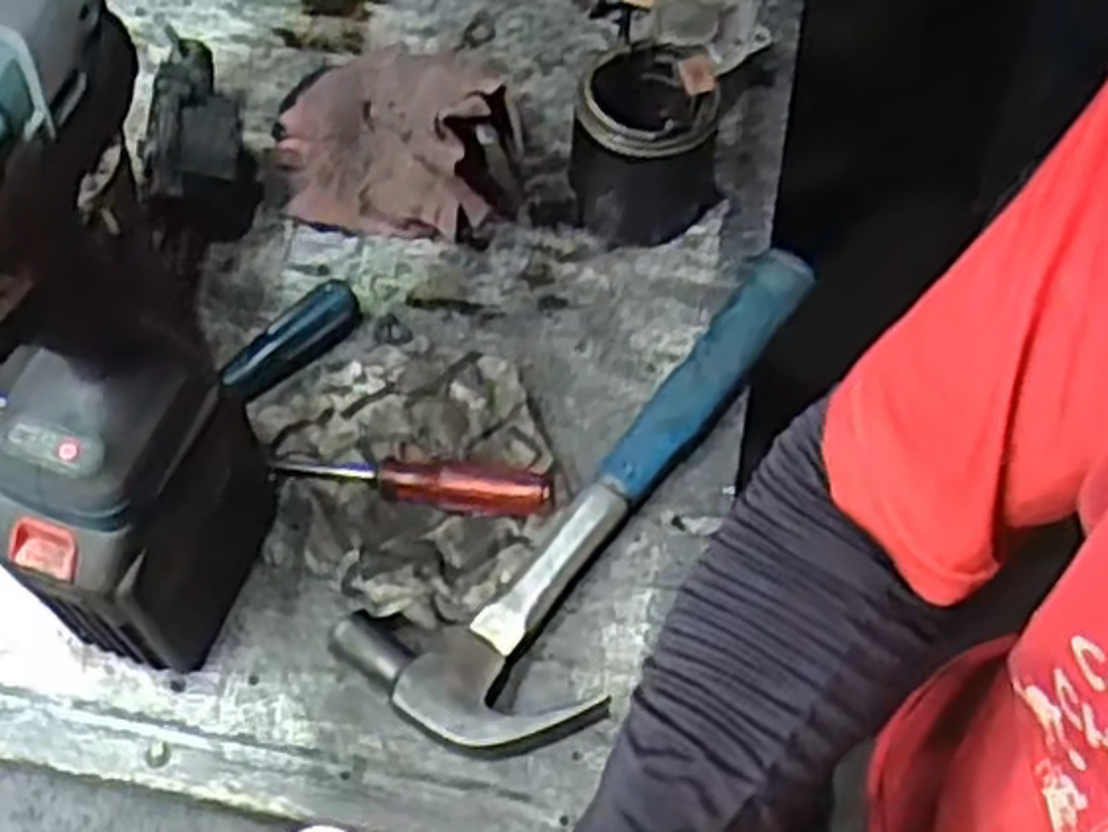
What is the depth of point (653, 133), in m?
0.648
